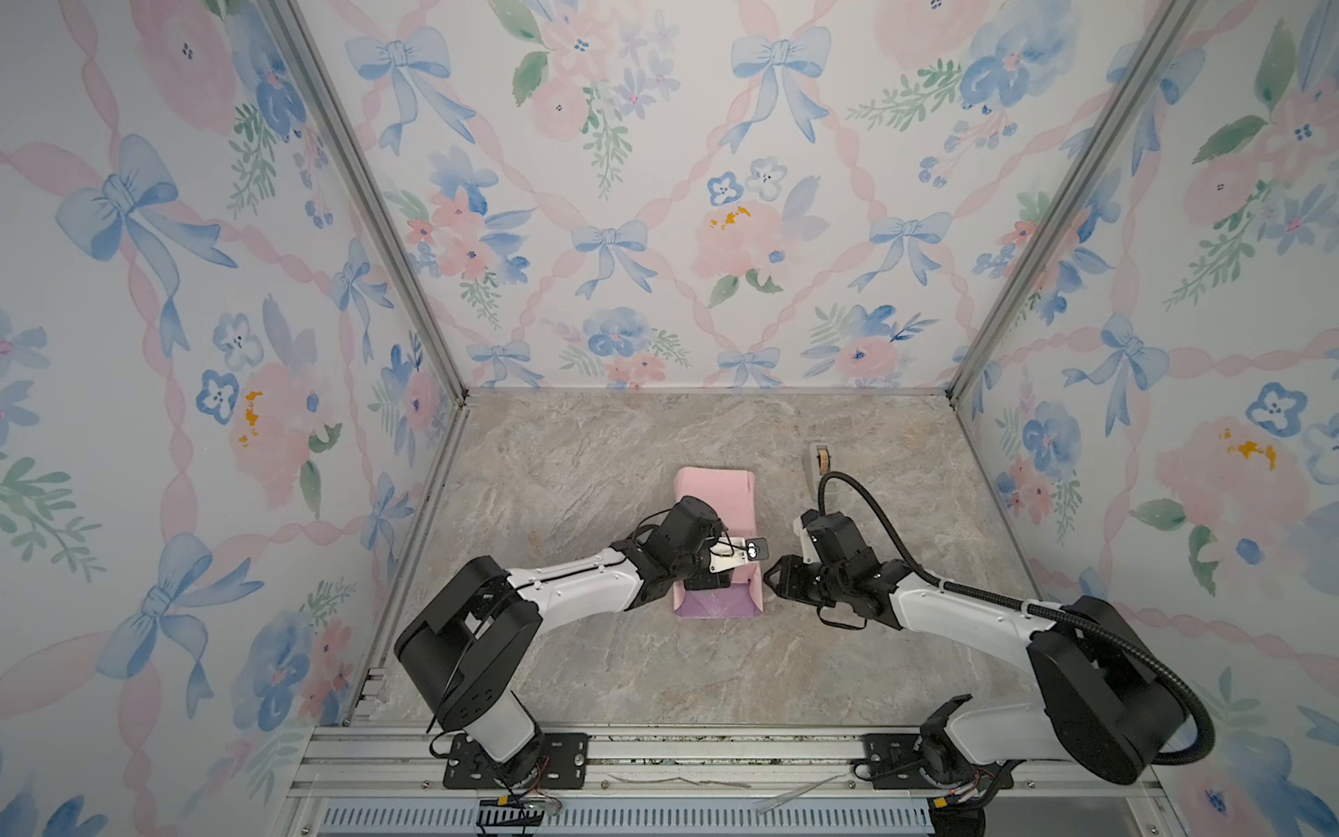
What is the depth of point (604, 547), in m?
0.985
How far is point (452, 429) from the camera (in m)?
1.233
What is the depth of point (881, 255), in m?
1.023
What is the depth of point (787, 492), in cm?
106.6
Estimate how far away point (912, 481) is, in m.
1.088
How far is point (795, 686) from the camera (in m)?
0.828
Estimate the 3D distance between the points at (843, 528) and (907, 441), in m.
0.550
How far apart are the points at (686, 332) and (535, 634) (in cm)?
82.9
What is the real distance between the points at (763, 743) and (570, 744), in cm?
28.8
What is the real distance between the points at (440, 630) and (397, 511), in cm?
65.3
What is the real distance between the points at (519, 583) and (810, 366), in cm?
93.9
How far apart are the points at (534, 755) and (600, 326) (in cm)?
81.7
